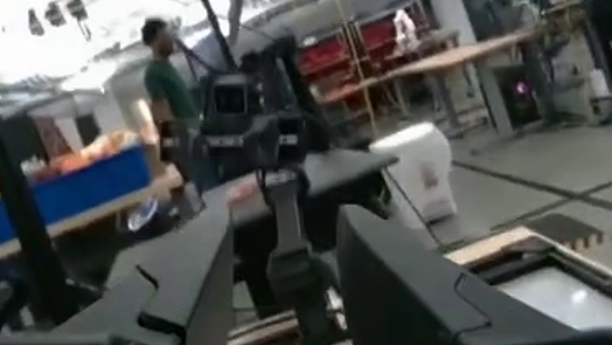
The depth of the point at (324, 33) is 5277 mm.
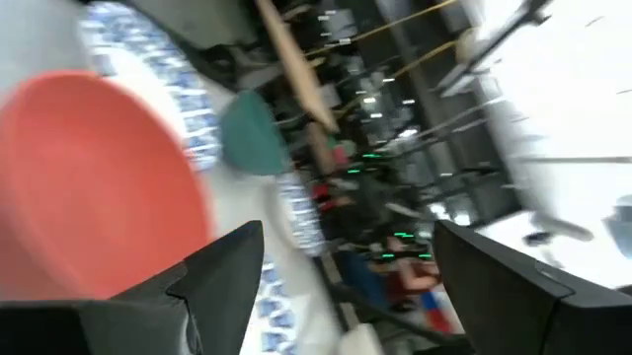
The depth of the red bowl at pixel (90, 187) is 231 mm.
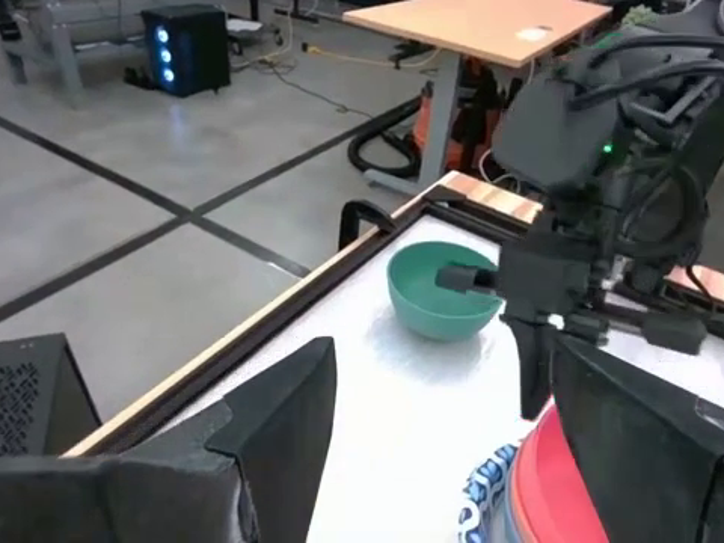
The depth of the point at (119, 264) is 1966 mm.
